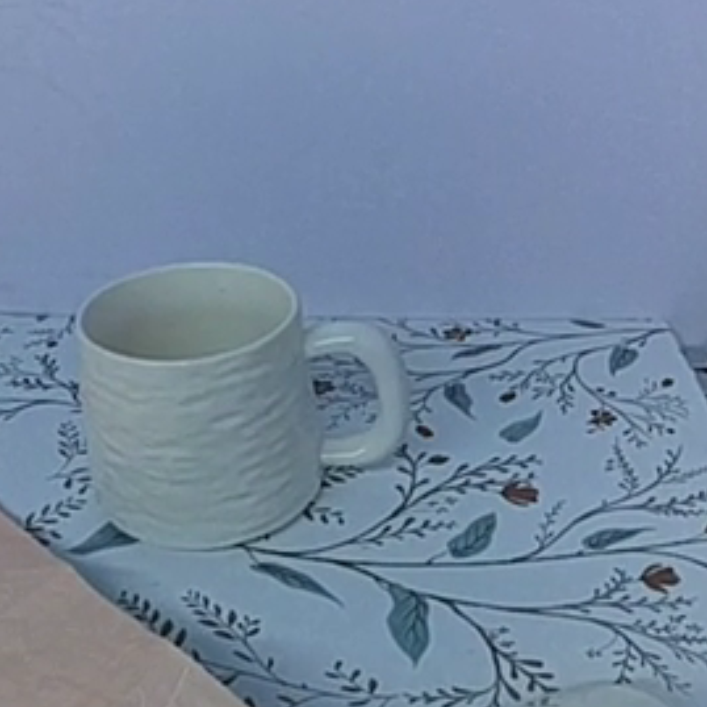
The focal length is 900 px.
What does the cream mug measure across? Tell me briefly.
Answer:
Somewhere near 12.7 cm.
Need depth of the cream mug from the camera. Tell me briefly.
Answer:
Depth: 31.8 cm.
